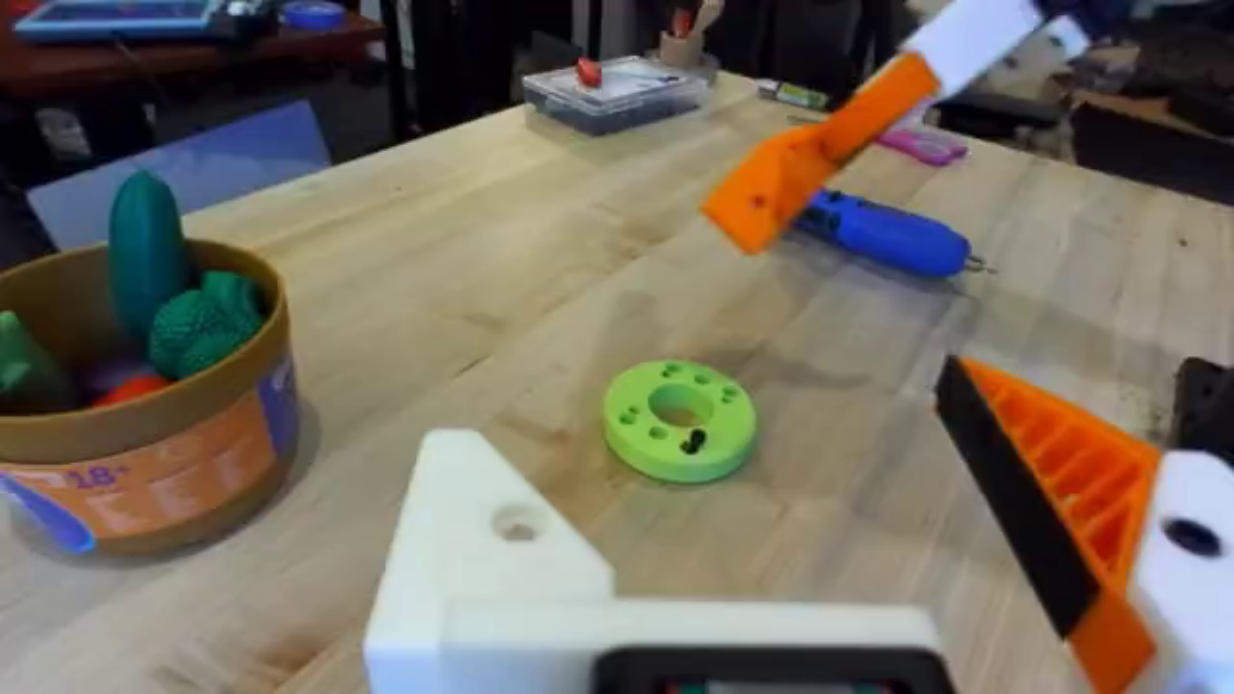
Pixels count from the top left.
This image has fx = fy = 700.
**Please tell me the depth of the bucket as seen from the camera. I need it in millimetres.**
284 millimeters

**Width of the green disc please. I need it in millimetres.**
86 millimeters

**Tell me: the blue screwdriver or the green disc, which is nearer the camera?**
the green disc

